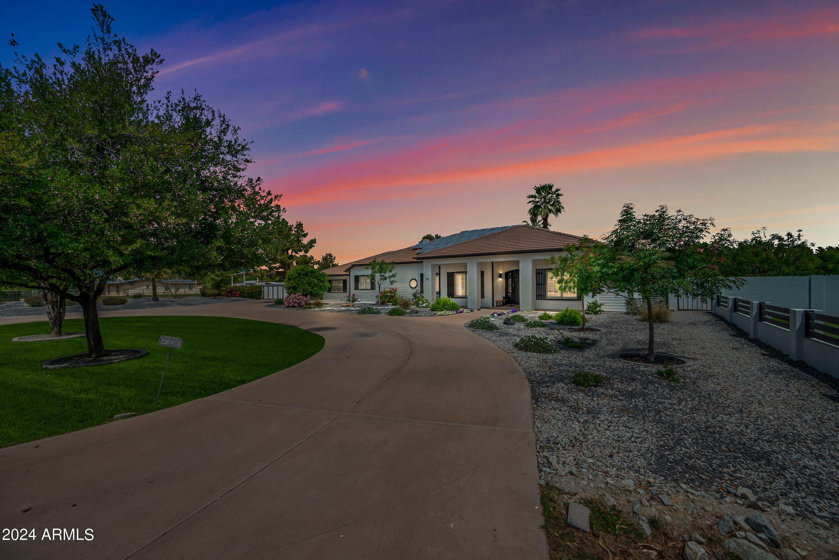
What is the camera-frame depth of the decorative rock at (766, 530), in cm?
274.6
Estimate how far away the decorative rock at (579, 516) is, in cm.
290.2
